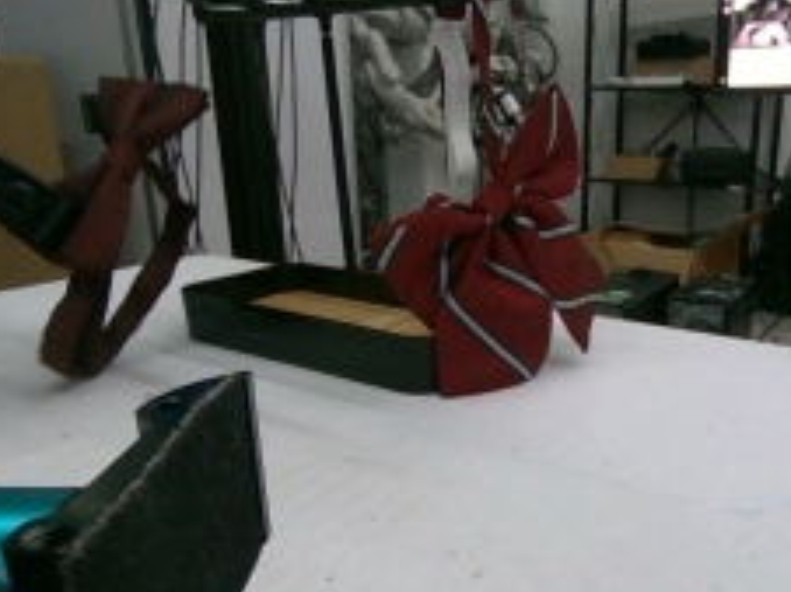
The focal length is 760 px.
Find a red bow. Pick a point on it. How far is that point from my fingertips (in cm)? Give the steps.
Where the fingertips would meet: at (557, 424), depth ≈ 11.2 cm
Red bow: at (148, 110), depth ≈ 37.2 cm
Forward = object depth − fingertip depth = 37.2 − 11.2 = 26.0 cm
Right of the fingertips ≈ -18.0 cm
Down from the fingertips ≈ -13.9 cm
Straight-line distance = √(forward² + right² + down²) = √(26.0² + (-18.0)² + (-13.9)²) = 34.5 cm
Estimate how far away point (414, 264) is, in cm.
34.7
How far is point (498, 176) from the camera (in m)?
0.36
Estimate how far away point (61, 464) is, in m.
0.30
